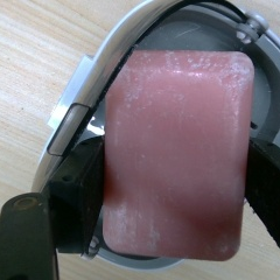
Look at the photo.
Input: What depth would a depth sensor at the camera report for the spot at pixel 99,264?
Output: 19.3 centimeters
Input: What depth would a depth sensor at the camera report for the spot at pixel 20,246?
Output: 5.3 centimeters
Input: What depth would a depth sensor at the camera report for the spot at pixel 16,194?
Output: 18.2 centimeters
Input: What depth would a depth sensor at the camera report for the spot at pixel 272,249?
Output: 17.3 centimeters
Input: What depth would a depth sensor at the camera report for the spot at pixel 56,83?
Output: 15.6 centimeters
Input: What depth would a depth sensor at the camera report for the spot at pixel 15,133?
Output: 16.9 centimeters
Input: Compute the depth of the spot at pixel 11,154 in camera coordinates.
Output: 17.3 centimeters
